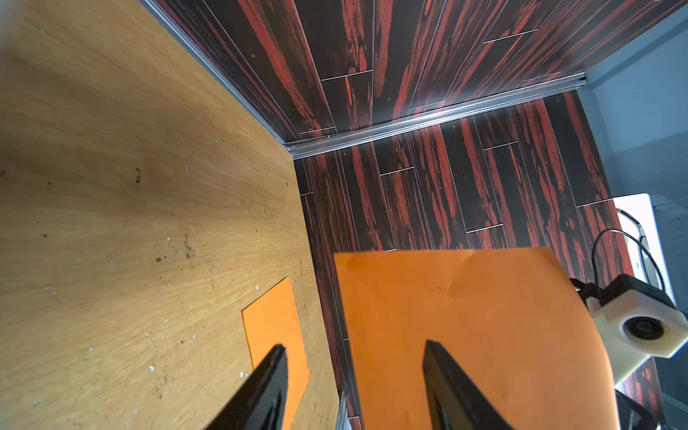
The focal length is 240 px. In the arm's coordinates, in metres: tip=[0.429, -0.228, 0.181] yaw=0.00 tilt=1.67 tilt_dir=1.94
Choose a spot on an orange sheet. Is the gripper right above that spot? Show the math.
Orange sheet: at (271, 318)
Where the gripper would land: left of the image
Error right in the image ≈ 0.090 m
Error up in the image ≈ 0.286 m
Image right, in the arm's axes = (cos(yaw), sin(yaw)) = (cos(0.00), sin(0.00)) = (1.000, 0.000)
Image up, in the arm's axes = (-sin(yaw), cos(yaw)) = (0.000, 1.000)
Move = error right · image right + error up · image up = 0.090 · (1.000, 0.000) + 0.286 · (0.000, 1.000) = (0.090, 0.286) m
Goal = tip + move = (0.429, -0.228) + (0.090, 0.286) = (0.519, 0.058) m
Length of the move = √(0.090² + 0.286²) = 0.300 m
Lined up (within 0.02 m)? 0.300 ≥ 0.02, so no
